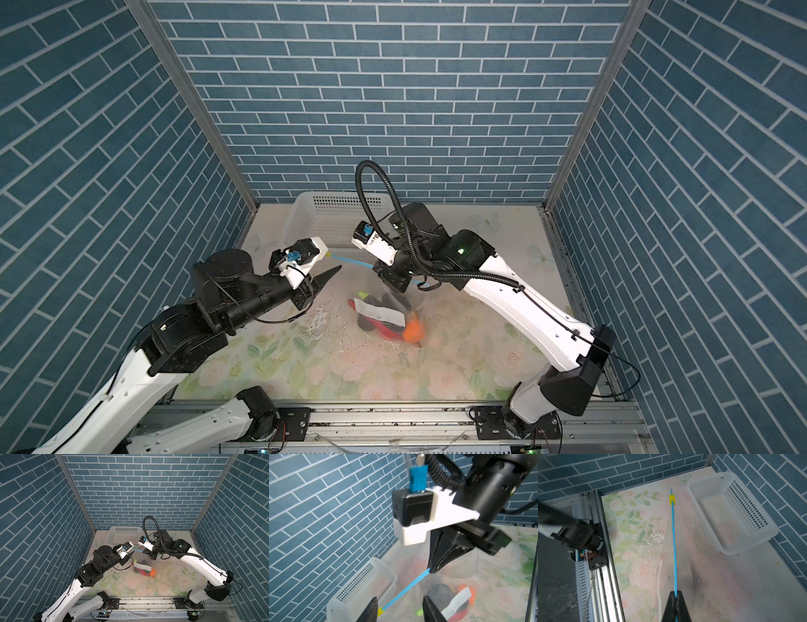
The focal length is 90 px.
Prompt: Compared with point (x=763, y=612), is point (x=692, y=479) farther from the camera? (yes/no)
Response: Yes

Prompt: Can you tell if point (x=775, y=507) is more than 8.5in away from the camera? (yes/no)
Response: Yes

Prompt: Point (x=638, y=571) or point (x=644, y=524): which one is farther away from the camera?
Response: Point (x=644, y=524)

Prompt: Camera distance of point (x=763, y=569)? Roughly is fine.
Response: 17in

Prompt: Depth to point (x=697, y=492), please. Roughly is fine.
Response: 18in

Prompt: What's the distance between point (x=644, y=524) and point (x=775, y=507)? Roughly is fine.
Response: 23in

